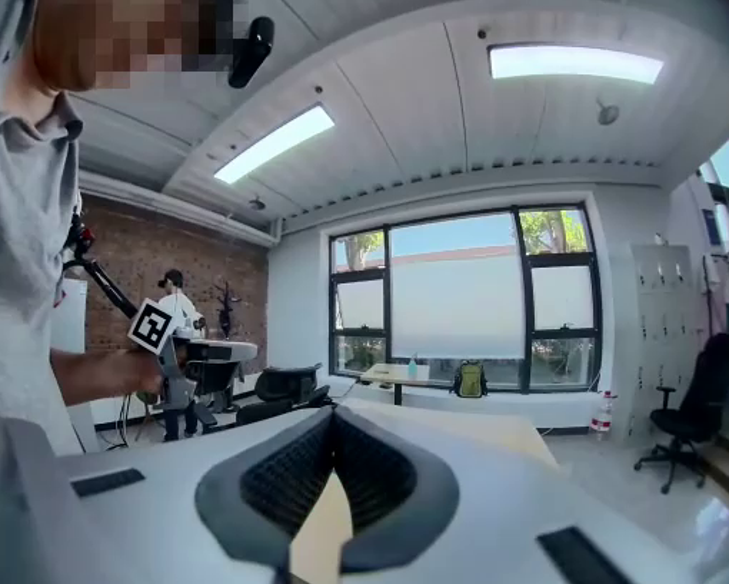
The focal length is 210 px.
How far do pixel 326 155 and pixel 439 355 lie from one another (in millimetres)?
2556

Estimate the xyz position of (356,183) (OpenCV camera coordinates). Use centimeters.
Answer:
(-7.3, -130.4, 247.7)

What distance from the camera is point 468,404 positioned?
2064 mm

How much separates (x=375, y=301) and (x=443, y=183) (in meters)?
1.690

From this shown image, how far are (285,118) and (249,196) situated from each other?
138.2cm

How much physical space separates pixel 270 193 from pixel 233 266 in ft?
3.892

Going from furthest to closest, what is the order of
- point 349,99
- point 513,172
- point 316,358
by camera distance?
point 316,358
point 513,172
point 349,99

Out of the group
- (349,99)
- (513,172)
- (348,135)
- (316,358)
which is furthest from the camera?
(316,358)

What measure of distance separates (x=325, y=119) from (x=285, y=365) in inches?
122.42

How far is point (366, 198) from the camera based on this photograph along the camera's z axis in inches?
106.08

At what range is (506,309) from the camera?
231.8cm

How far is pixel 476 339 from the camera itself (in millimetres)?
2412

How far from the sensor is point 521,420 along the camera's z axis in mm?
849

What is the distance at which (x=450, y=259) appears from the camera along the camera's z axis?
103.62 inches

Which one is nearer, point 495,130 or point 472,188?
point 495,130

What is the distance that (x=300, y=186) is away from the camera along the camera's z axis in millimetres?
2427

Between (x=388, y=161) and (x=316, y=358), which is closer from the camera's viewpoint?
(x=388, y=161)

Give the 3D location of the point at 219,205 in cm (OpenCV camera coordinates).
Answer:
(-201.0, -125.7, 254.4)

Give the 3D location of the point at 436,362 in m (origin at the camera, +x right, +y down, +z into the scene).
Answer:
(0.900, 0.860, 2.562)

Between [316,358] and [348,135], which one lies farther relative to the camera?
[316,358]

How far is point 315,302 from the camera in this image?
299.5 centimetres

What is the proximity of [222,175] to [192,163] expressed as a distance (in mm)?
364

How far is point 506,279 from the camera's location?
2.349m
